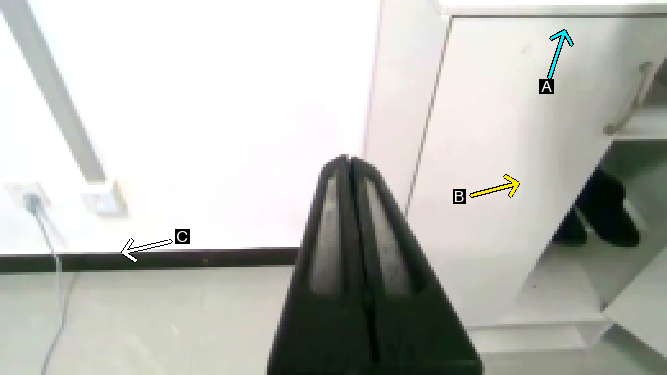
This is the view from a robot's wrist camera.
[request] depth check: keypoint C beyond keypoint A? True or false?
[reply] true
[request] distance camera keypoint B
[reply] 61.9cm
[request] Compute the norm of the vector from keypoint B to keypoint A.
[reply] 23.4cm
